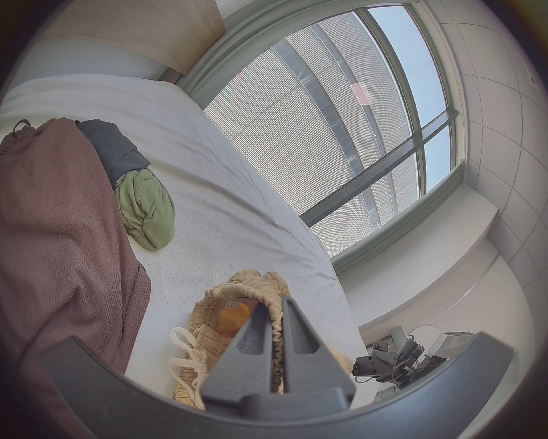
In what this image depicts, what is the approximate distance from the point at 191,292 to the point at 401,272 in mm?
2239

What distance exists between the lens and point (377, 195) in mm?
1447

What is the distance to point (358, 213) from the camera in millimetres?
1553

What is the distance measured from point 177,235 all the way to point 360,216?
180.7 centimetres

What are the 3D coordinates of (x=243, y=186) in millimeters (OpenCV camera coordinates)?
(-132, -145, 630)

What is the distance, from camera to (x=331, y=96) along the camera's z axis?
92.3cm

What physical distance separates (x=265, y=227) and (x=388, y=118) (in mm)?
1612

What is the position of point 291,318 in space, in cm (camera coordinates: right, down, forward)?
(0.9, 4.7, 6.2)

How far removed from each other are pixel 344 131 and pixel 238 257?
135.2 cm

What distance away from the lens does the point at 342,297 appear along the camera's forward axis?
38.78 inches

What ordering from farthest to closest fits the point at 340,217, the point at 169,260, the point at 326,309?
the point at 340,217, the point at 326,309, the point at 169,260

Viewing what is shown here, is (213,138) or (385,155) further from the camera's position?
(385,155)

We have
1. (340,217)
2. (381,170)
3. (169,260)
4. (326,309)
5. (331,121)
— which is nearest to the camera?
(169,260)

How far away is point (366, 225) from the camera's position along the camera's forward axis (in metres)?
1.687

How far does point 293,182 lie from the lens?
4.435 ft

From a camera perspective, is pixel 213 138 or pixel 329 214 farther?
pixel 329 214

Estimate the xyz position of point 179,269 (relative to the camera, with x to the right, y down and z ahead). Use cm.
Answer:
(-15.0, 8.0, 20.4)

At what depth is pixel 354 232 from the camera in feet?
5.682

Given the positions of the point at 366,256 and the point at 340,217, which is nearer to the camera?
the point at 340,217

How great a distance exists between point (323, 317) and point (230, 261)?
0.474m

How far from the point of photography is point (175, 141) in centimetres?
36.3

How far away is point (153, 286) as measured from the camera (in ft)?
0.512

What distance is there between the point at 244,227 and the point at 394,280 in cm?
206.4
